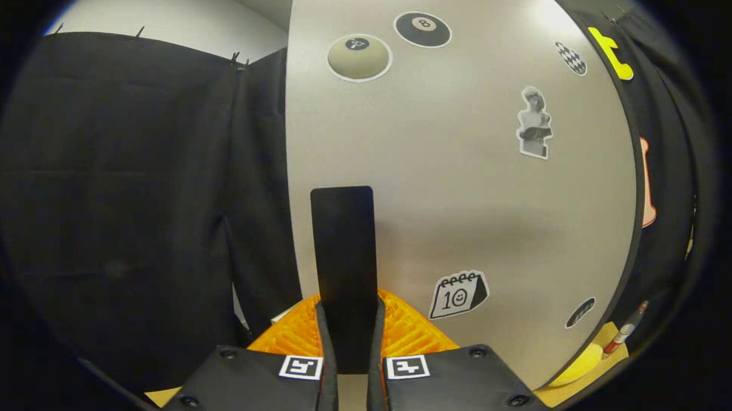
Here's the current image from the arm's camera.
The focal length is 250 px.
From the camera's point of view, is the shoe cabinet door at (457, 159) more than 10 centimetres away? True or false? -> true
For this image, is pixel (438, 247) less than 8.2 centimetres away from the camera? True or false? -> false
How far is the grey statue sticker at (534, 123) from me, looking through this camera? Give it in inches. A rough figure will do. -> 6
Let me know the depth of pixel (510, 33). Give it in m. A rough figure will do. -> 0.14
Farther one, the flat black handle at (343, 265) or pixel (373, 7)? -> pixel (373, 7)
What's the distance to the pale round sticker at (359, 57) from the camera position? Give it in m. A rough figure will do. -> 0.14
